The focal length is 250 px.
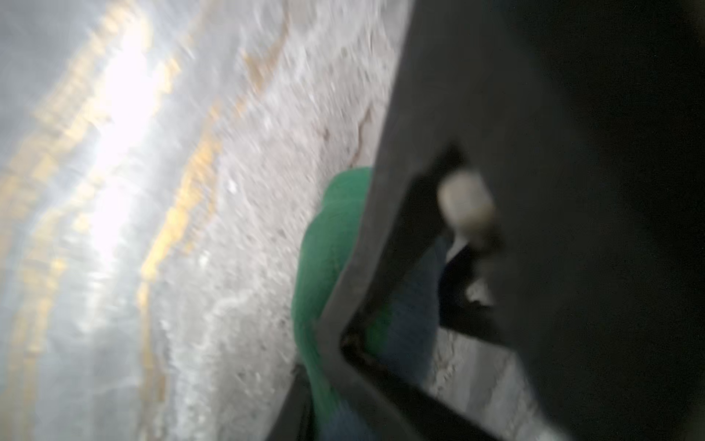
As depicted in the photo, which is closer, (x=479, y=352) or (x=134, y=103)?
(x=134, y=103)

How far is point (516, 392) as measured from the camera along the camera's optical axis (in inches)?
6.32

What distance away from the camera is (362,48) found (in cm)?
10.1

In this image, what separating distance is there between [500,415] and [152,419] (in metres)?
0.189

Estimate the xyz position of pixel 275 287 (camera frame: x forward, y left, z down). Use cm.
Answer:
(9.6, 2.5, 2.6)

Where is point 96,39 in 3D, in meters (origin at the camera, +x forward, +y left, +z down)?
(0.071, 0.070, -0.047)

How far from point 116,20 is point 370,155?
90 mm

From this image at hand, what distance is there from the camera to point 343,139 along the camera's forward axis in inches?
3.98

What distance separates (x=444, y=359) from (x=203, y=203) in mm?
138

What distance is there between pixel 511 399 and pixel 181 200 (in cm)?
21.5

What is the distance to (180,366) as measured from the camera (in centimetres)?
8.6

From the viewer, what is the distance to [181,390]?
0.087 metres

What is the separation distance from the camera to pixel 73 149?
0.233 ft

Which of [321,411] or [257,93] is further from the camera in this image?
[257,93]

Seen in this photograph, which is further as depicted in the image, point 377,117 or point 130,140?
point 377,117

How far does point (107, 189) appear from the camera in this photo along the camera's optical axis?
0.074 meters

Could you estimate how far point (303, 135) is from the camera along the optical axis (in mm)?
95
